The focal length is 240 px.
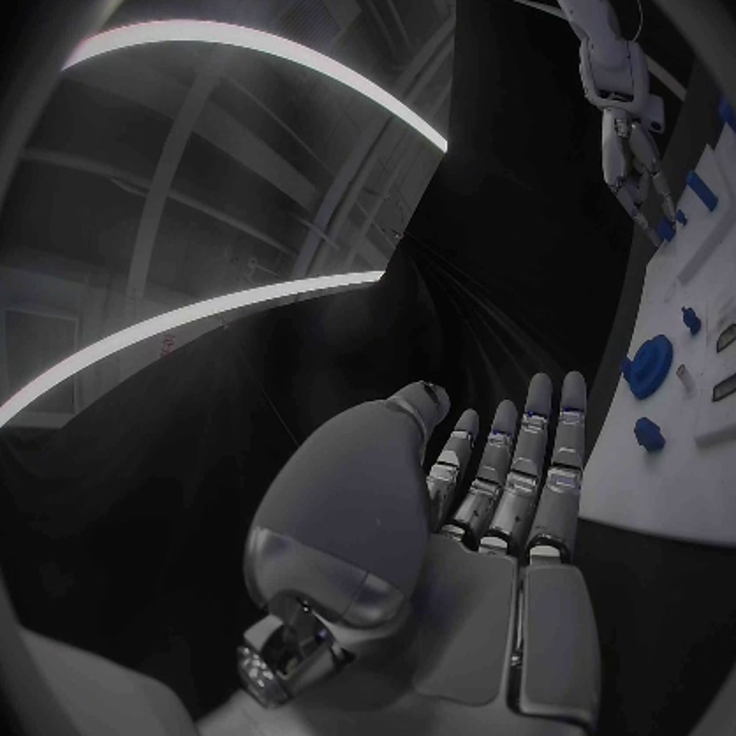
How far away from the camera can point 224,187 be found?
159.4 centimetres

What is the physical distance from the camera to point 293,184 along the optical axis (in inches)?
79.32

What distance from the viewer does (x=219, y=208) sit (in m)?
1.676

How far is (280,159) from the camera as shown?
1.781 m

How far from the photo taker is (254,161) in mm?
1630
